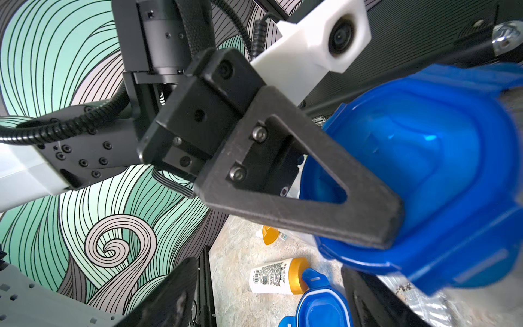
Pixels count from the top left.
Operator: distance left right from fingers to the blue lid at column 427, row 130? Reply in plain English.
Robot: My estimate is 0.062 meters to the right.
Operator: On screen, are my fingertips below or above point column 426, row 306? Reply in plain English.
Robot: The fingertips appear above point column 426, row 306 in the shot.
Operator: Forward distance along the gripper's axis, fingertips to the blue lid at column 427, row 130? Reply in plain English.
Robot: 0.007 meters along the approach axis.
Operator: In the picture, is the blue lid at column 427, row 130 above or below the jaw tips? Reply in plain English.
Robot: In the picture, the blue lid at column 427, row 130 is above the jaw tips.
